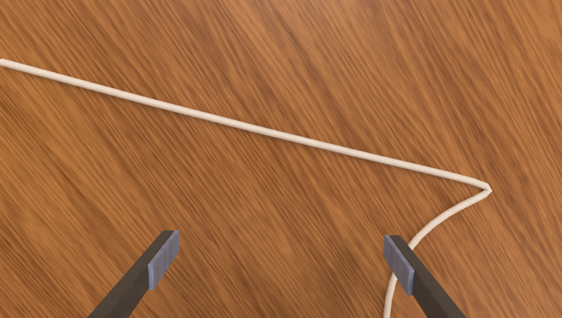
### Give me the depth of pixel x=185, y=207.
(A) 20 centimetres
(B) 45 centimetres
A

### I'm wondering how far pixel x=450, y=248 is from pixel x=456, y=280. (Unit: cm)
2 centimetres

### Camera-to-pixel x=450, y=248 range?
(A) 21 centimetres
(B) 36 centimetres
A

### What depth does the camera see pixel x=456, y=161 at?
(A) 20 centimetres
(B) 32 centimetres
A

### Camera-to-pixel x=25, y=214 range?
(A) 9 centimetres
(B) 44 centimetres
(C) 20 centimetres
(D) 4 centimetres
C

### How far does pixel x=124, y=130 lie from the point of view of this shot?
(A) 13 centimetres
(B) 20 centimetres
B

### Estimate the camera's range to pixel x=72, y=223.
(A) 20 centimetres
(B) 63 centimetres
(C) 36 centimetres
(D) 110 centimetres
A

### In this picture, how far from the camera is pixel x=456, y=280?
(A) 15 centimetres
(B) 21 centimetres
B

